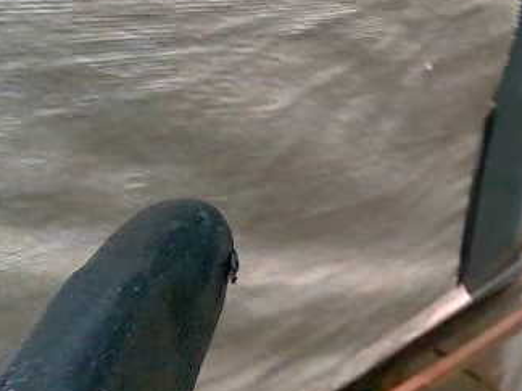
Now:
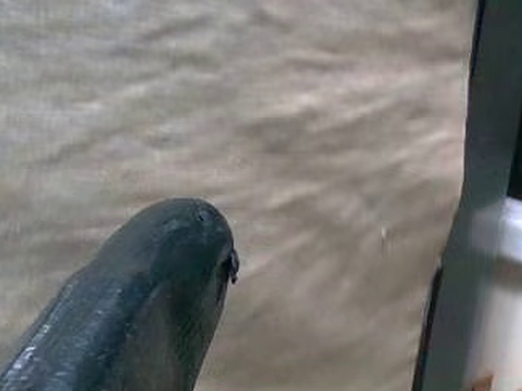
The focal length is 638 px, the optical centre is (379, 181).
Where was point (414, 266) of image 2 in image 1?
[464, 108]
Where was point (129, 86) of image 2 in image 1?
out of view
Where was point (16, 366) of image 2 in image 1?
on the gripper
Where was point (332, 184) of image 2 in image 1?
[367, 7]
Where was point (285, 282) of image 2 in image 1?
[317, 124]
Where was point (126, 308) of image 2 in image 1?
on the gripper
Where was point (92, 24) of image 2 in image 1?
out of view
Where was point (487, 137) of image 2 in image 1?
out of view
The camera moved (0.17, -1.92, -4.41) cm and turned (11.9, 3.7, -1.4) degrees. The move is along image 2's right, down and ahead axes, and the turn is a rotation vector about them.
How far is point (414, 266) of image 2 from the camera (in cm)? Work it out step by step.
Same point in image 1: (464, 108)
Lens distortion: small
With the camera's turn undone = (464, 108) rotated by (-11.9, -3.7, 1.4) degrees = (422, 243)
Disparity in y = 243 - 266 = -23 px
Pixels from centre = 243 - 181 = 62 px
Depth = (focal length * move down - pixels from centre * move ahead) / disparity = (638 * (-1.92) - 62 * (-4.41)) / (-23) = (-1224.96 - (-273.42)) / (-23) = -951.54 / (-23) = 41.4 cm
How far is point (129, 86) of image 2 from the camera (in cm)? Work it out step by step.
Same point in image 1: out of view, so can't triangulate
Estimated depth ~ 24.8 cm
